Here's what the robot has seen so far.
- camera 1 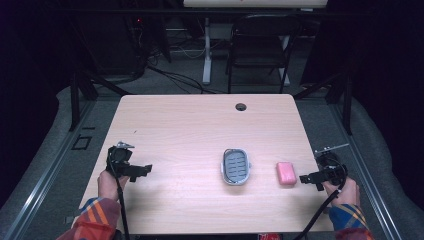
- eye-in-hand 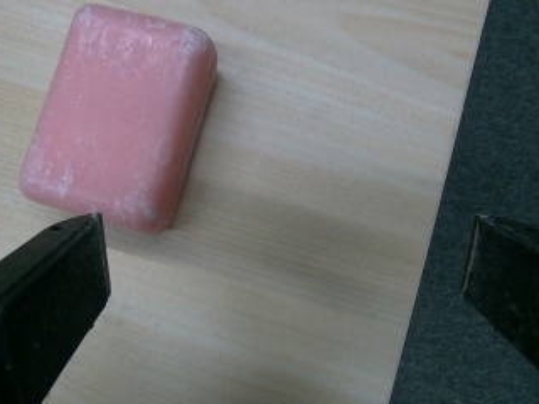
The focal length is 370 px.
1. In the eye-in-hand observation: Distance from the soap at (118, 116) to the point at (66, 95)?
2.1 centimetres.
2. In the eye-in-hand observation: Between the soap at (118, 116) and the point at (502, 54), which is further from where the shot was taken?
The point at (502, 54).
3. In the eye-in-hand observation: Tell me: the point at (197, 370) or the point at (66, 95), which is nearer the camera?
The point at (66, 95).
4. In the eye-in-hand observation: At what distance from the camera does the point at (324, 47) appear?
15.9 centimetres.
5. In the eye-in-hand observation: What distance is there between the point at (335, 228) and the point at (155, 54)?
9.5 centimetres.
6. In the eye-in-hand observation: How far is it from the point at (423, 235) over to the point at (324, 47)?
8.9 centimetres.
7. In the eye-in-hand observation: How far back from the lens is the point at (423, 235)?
15.2 centimetres.
